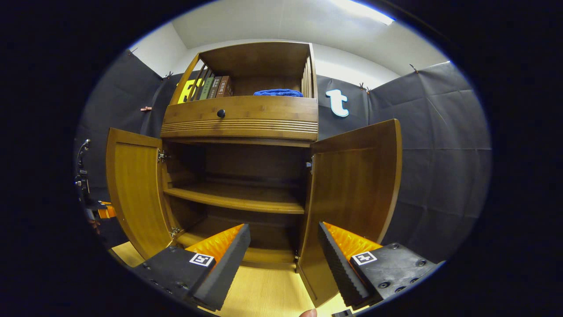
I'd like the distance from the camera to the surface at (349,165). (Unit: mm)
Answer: 206
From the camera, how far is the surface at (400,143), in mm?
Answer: 111
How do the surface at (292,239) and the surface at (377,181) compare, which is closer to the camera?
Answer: surface at (377,181)
